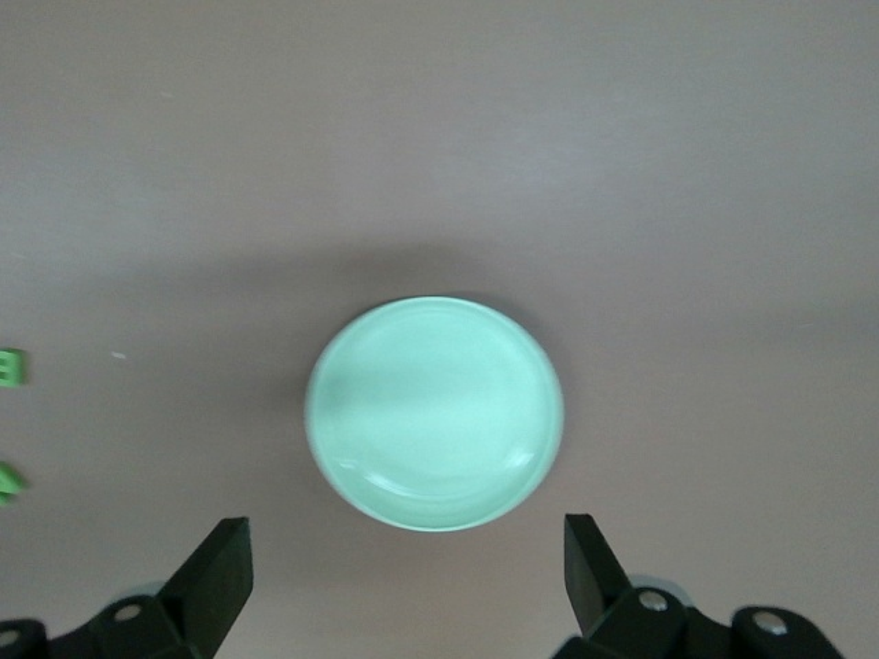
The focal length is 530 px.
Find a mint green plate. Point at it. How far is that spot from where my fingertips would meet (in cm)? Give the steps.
Where the fingertips would meet: pixel (407, 525), depth ≈ 16.4 cm
Mint green plate: pixel (434, 412), depth ≈ 43.9 cm
Forward = object depth − fingertip depth = 43.9 − 16.4 = 27.5 cm
Right of the fingertips ≈ 0.4 cm
Down from the fingertips ≈ 0.7 cm
Distance = √(forward² + right² + down²) = √(27.5² + 0.4² + 0.7²) = 27.5 cm
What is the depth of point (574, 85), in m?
0.386
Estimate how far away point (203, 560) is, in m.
0.123
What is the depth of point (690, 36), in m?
0.377
